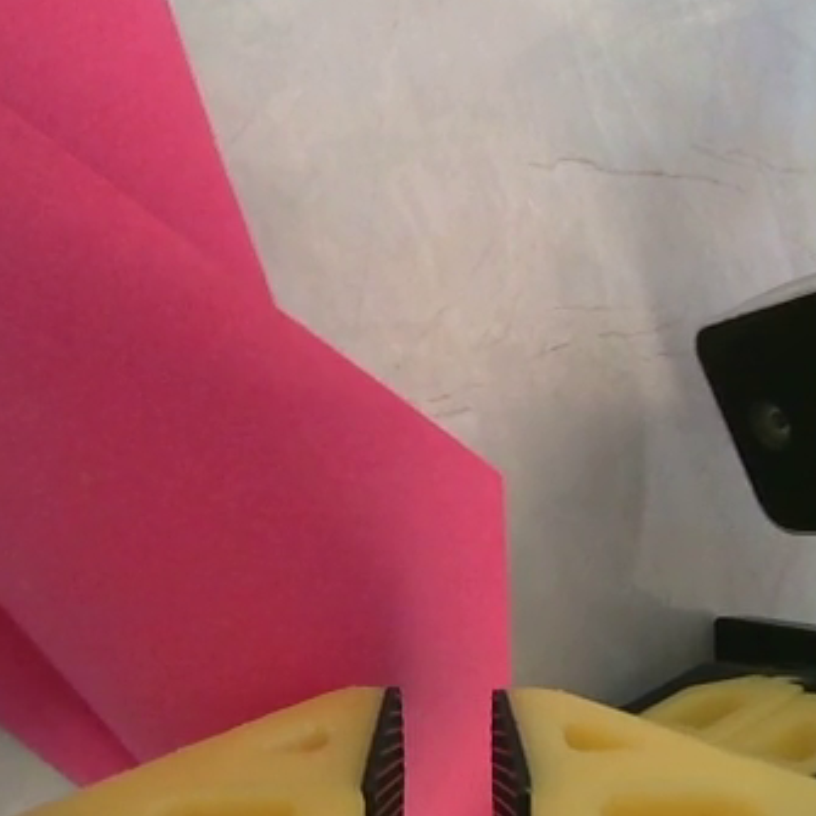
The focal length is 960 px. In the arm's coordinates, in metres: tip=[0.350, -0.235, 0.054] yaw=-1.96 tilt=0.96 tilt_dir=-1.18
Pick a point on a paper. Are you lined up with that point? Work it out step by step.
Paper: at (222, 529)
Going straight down, the gripper lands at: (238, 695)
Gap right in the image ≈ -0.012 m
Gap up in the image ≈ 0.020 m
Image right, in the arm's axes = (cos(yaw), sin(yaw)) = (cos(-1.96), sin(-1.96)) = (-0.379, -0.925)
Image up, in the arm's axes = (-sin(yaw), cos(yaw)) = (0.925, -0.379)
Move = gap right × image right + gap up × image up = -0.012 × (-0.379, -0.925) + 0.020 × (0.925, -0.379) = (0.023, 0.004) m
Goal = tip + move = (0.350, -0.235) + (0.023, 0.004) = (0.373, -0.231) m
Length of the move = √(0.023² + 0.004²) = 0.023 m
Lined up (within 0.02 m)? 0.023 ≥ 0.02, so no
